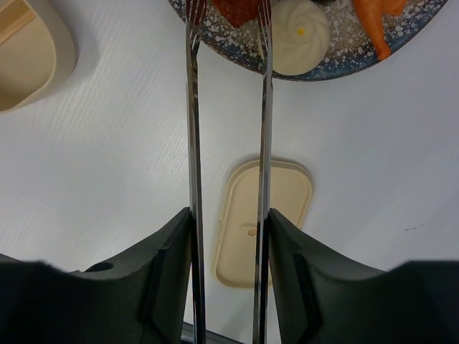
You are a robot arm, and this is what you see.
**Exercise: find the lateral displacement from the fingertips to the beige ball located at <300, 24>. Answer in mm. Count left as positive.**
-54

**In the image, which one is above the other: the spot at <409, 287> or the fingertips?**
the fingertips

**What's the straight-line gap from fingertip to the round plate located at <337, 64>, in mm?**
187

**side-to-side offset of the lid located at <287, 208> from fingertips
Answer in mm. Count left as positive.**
-67

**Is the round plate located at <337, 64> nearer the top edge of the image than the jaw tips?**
yes

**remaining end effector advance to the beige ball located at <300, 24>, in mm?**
141

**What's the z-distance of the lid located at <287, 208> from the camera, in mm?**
331

